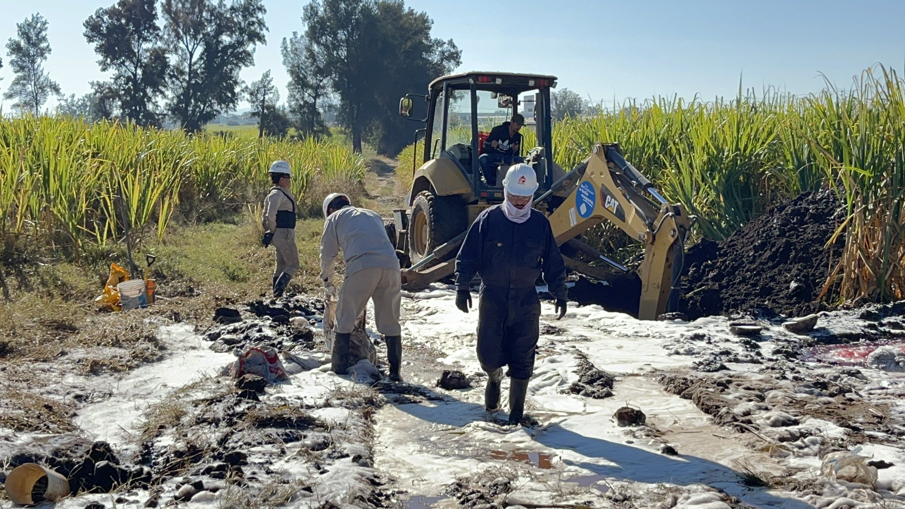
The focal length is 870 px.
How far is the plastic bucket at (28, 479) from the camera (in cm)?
391.0
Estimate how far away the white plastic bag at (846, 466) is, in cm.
407.8
